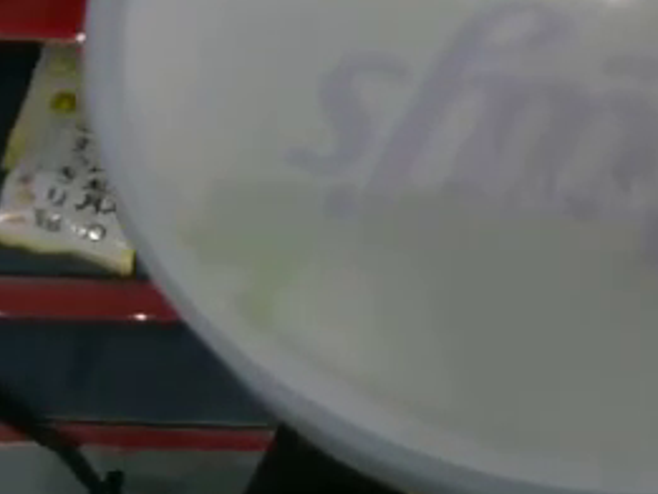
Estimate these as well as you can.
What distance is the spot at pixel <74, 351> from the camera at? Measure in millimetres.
The camera is 1187 millimetres from the spot at pixel <74, 351>.

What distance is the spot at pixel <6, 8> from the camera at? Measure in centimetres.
I'd estimate 40.0 centimetres.

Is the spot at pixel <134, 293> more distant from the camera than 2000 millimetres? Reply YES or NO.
NO

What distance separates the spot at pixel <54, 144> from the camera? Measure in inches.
I'd estimate 31.6 inches.

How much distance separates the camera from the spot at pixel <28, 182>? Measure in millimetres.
Roughly 793 millimetres from the viewpoint.

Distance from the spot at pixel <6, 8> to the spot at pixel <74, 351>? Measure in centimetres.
Close to 84.4 centimetres.

